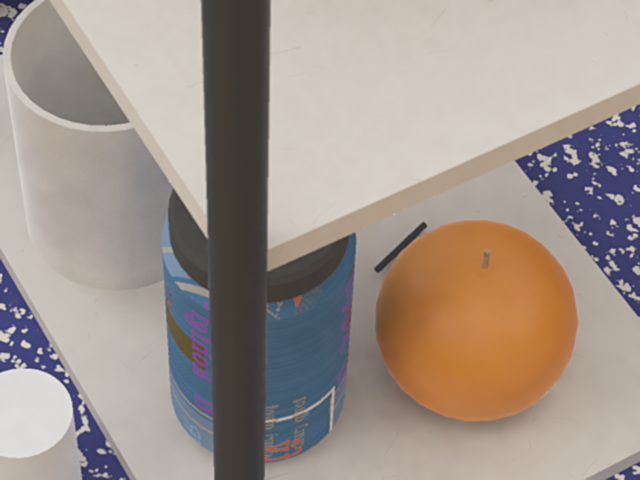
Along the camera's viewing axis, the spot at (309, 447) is thirty-two inches out.
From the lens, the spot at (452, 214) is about thirty-six inches away.
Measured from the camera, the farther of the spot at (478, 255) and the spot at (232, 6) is the spot at (478, 255).
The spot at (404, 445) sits thirty-three inches from the camera.
